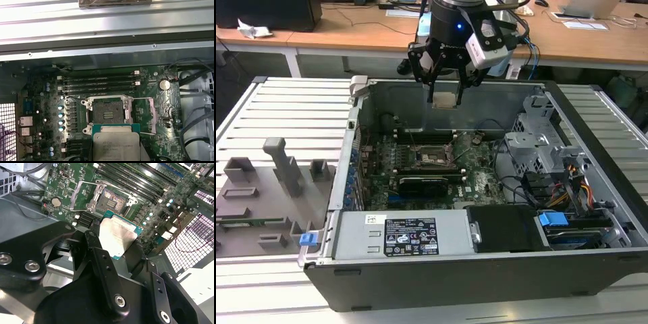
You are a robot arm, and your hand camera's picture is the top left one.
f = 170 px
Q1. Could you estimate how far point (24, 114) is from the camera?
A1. 30.9 centimetres

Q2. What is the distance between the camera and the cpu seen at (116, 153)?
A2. 15.4 centimetres

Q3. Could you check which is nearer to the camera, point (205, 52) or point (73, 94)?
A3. Point (205, 52)

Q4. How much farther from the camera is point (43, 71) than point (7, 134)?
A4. 5.0 centimetres

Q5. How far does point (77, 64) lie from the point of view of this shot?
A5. 29.4 centimetres

